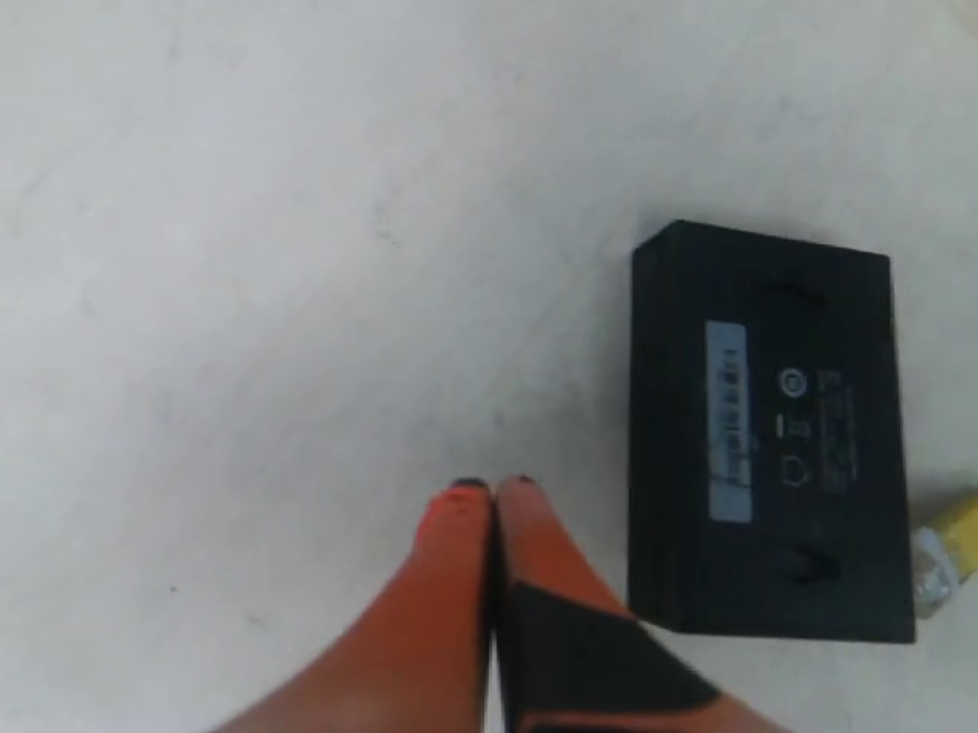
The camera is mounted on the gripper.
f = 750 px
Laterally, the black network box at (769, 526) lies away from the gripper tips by 5.2cm to the right.
